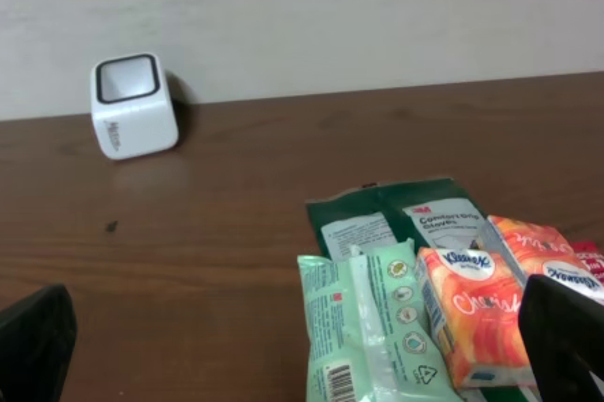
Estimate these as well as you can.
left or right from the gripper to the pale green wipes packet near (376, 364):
right
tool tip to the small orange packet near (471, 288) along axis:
4.8 inches
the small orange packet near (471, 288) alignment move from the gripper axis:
right 4.0 inches, down 3.8 inches
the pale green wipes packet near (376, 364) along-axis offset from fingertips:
3.8 inches
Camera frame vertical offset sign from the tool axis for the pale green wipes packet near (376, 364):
down
